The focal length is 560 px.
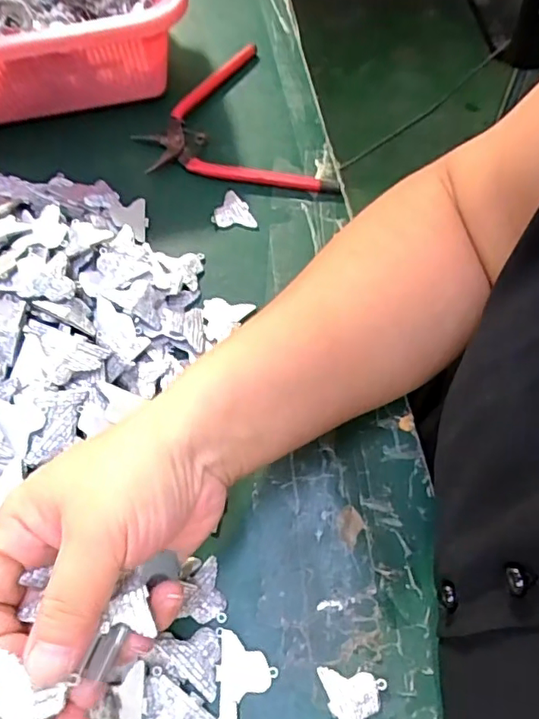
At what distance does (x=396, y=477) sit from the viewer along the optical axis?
0.30 m

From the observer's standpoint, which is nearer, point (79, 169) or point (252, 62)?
point (79, 169)

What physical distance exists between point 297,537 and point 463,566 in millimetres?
99

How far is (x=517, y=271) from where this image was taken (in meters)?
0.23

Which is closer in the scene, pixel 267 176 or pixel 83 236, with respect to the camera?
pixel 83 236

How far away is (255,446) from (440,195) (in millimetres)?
162

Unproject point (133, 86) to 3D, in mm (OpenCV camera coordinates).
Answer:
(-97, -194, 430)

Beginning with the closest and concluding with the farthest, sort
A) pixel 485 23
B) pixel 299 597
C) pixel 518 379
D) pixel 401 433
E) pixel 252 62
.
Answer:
pixel 518 379, pixel 299 597, pixel 401 433, pixel 252 62, pixel 485 23

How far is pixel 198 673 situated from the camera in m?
0.25

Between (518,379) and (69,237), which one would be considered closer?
(518,379)

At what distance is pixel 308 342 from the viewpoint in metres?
0.26

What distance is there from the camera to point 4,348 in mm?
316

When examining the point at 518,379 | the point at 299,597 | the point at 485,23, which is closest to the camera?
the point at 518,379

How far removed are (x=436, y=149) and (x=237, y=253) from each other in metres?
1.40

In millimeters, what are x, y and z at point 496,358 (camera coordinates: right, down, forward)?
(89, 0, 218)

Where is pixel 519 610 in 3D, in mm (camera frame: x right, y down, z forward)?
(81, 82, 174)

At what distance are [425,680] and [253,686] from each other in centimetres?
8.0

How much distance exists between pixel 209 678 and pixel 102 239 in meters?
0.25

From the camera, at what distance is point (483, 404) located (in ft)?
0.72

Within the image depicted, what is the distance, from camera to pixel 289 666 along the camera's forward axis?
252mm

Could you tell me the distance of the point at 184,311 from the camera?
354 mm

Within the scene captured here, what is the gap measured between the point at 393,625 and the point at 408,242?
0.19 m

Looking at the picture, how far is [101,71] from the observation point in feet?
1.35
